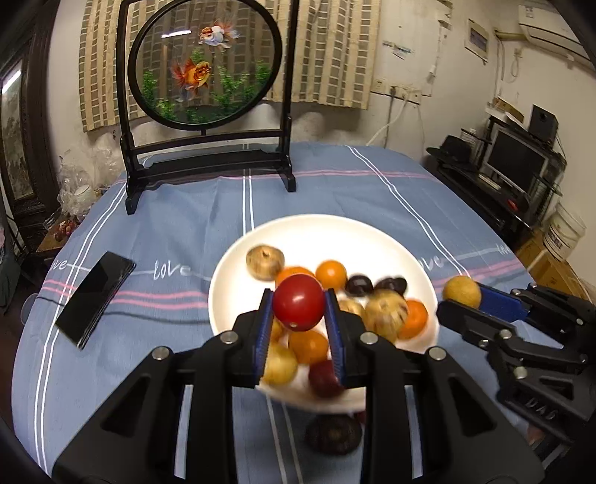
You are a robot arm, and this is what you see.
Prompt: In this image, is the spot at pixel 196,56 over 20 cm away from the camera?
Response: yes

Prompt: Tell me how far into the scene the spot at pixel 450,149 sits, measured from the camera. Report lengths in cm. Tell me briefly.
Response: It's about 99.8 cm away.

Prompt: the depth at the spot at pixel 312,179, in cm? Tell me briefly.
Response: The depth is 48.7 cm.

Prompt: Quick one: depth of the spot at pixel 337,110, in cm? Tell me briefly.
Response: The depth is 101.2 cm.

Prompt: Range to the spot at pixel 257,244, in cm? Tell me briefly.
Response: That's 29.0 cm.

